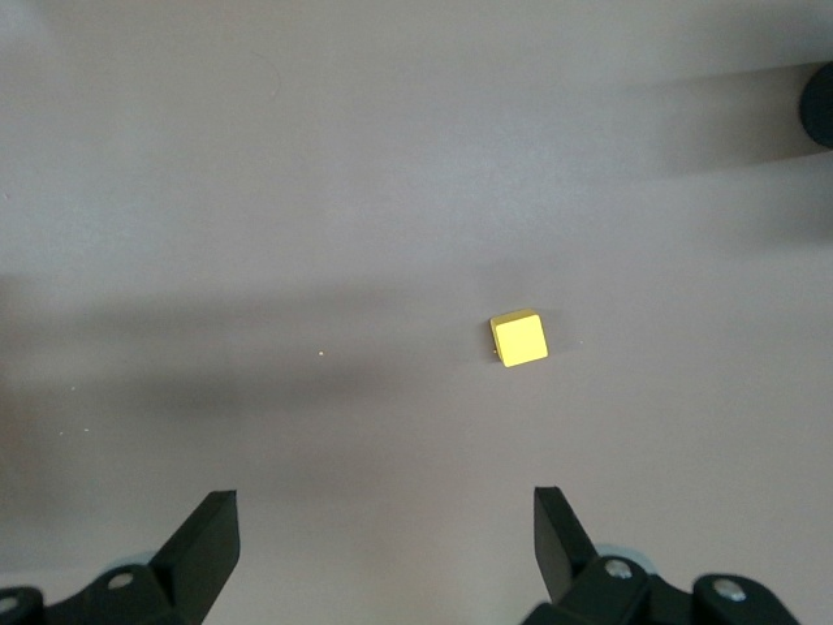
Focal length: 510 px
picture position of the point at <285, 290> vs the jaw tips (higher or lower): higher
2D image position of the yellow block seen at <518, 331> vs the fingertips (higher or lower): higher
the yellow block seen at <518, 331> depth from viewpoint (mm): 553
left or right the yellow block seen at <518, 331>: right
